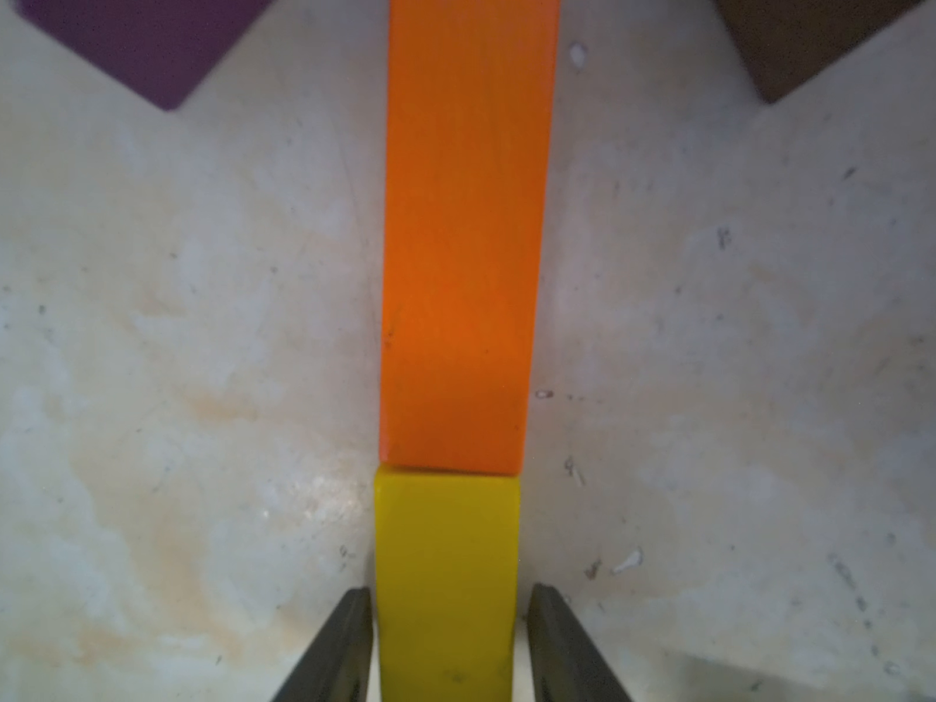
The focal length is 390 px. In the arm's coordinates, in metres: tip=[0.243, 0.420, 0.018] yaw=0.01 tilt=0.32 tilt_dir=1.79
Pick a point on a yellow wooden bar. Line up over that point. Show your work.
Yellow wooden bar: pixel (447, 518)
Going straight down, the gripper lands at: (456, 597)
Gap right in the image ~ -0.001 m
Gap up in the image ~ 0.027 m
Image right, in the arm's axes = (cos(yaw), sin(yaw)) = (cos(0.01), sin(0.01)) = (1.000, 0.010)
Image up, in the arm's axes = (-sin(yaw), cos(yaw)) = (-0.010, 1.000)
Move = gap right * image right + gap up * image up = -0.001 * (1.000, 0.010) + 0.027 * (-0.010, 1.000) = (-0.001, 0.027) m
New position = tip + move = (0.243, 0.420) + (-0.001, 0.027) = (0.242, 0.447) m
Distance to move = sqrt((-0.001)**2 + 0.027**2) = 0.027 m
Lined up to begin with (within 0.02 m)? 0.027 >= 0.02, so no
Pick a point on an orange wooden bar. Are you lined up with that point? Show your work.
Orange wooden bar: pixel (471, 59)
Going straight down, the gripper lands at: (456, 597)
Gap right in the image ~ 0.002 m
Gap up in the image ~ 0.104 m
Image right, in the arm's axes = (cos(yaw), sin(yaw)) = (cos(0.01), sin(0.01)) = (1.000, 0.010)
Image up, in the arm's axes = (-sin(yaw), cos(yaw)) = (-0.010, 1.000)
Move = gap right * image right + gap up * image up = 0.002 * (1.000, 0.010) + 0.104 * (-0.010, 1.000) = (0.001, 0.104) m
New position = tip + move = (0.243, 0.420) + (0.001, 0.104) = (0.244, 0.524) m
Distance to move = sqrt(0.001**2 + 0.104**2) = 0.104 m
Lined up (within 0.02 m)? 0.104 >= 0.02, so no
